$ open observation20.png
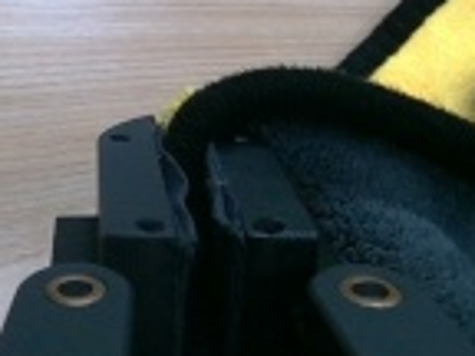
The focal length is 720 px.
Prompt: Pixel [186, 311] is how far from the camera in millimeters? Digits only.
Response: 92

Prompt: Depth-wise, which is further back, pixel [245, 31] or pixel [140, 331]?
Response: pixel [245, 31]

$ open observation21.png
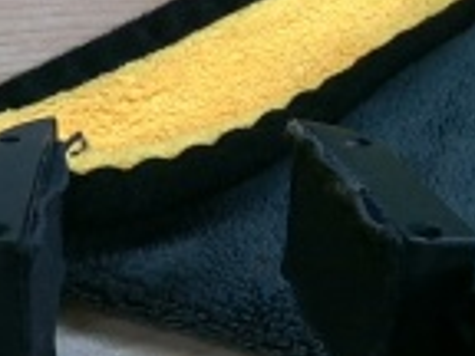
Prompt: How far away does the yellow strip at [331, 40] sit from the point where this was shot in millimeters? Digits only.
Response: 173

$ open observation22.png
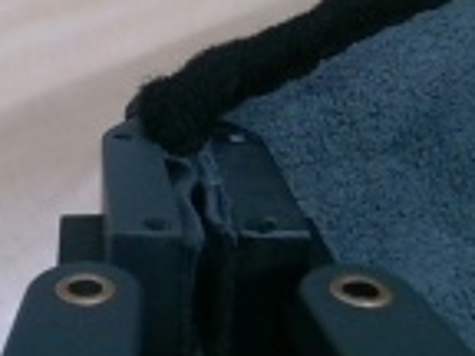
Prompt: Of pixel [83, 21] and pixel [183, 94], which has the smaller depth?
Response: pixel [183, 94]

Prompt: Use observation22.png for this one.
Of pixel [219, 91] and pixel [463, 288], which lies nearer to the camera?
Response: pixel [219, 91]

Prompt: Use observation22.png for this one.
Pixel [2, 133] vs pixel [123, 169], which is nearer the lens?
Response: pixel [123, 169]

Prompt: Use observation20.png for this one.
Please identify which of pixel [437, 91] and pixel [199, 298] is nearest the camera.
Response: pixel [199, 298]

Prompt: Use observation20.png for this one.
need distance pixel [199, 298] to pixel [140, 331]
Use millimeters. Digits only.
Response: 12

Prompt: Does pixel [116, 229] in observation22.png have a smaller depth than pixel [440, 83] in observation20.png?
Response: yes

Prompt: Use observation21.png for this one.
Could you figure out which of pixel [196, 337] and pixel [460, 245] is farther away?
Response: pixel [196, 337]

